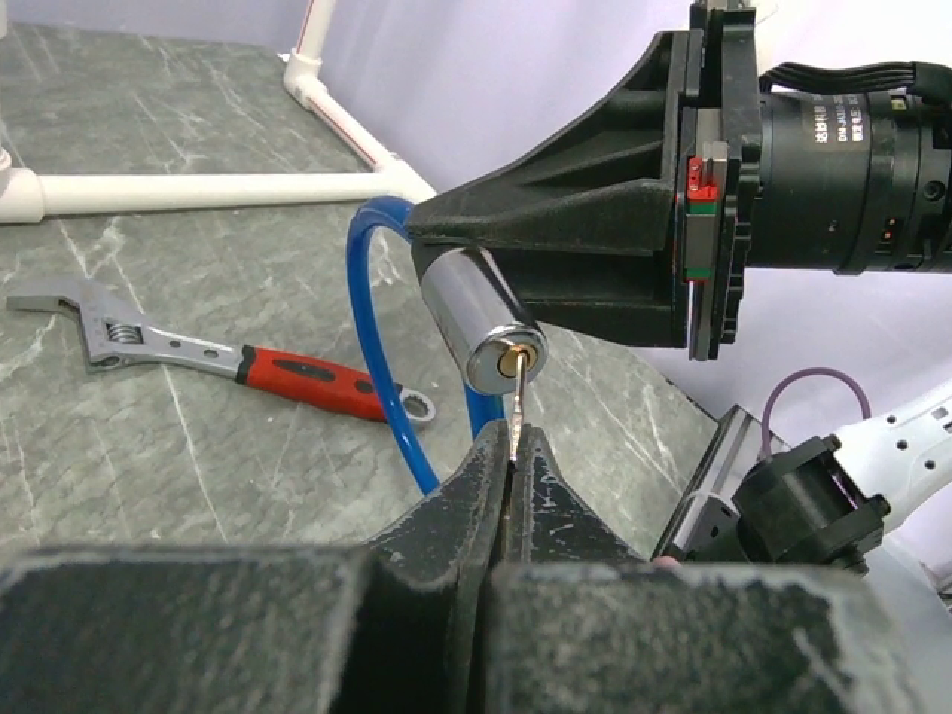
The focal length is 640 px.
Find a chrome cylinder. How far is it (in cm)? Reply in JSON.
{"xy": [488, 326], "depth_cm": 16.7}
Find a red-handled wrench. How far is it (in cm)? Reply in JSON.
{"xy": [124, 341], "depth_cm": 37.1}
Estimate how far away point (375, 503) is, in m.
0.396
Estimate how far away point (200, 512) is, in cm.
33.6
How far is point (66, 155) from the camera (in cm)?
47.2
